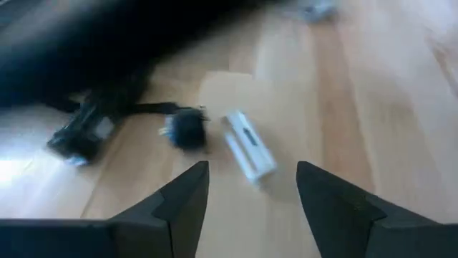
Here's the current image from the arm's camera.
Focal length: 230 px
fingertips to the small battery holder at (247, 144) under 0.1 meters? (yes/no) Yes
